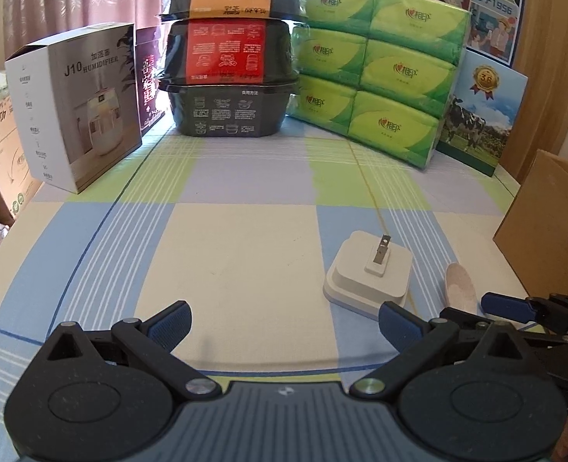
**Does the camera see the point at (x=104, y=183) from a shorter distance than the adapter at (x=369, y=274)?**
no

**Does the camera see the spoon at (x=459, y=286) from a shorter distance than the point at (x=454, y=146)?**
yes

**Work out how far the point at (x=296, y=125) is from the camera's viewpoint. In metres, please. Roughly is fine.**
0.46 m

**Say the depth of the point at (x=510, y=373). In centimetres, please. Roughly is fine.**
5 cm

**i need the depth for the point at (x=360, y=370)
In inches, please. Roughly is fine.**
7 in

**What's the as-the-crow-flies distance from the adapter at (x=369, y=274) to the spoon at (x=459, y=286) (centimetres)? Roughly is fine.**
10 cm

